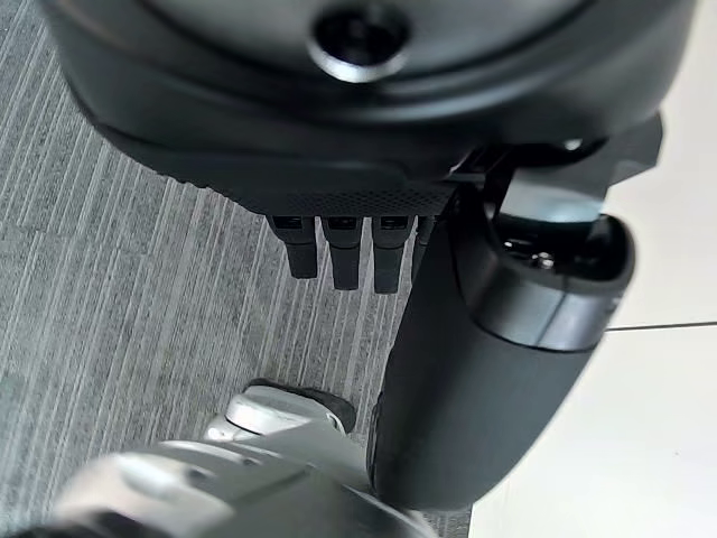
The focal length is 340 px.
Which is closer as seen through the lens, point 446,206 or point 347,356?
point 446,206

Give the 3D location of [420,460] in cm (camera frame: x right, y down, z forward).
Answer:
(1.1, 4.4, 8.3)

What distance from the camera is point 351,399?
0.58 m

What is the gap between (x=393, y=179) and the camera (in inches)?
2.49

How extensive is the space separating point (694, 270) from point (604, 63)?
408mm

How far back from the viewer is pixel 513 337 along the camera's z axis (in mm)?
59

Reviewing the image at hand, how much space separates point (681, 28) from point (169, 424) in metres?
0.64

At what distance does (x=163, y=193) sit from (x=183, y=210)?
1.56 inches

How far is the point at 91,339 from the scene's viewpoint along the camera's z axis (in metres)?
0.51

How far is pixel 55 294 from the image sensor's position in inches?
19.66

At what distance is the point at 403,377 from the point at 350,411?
0.52m

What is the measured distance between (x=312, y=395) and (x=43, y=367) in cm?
39.2

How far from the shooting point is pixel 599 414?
0.39 metres

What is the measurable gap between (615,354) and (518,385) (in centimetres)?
41.7

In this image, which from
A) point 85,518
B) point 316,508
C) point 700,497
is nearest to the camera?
point 85,518

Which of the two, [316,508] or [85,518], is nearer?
[85,518]

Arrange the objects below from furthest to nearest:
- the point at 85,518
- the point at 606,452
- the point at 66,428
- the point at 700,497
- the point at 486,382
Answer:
the point at 66,428, the point at 606,452, the point at 700,497, the point at 85,518, the point at 486,382

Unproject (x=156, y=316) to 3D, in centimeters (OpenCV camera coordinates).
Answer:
(-33.9, 5.6, 52.7)

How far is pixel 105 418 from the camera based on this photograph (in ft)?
1.64

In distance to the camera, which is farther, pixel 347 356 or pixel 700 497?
pixel 347 356

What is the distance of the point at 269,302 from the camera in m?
0.56

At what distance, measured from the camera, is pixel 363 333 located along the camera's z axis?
592 millimetres

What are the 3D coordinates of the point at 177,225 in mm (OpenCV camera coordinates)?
(-315, -88, 543)
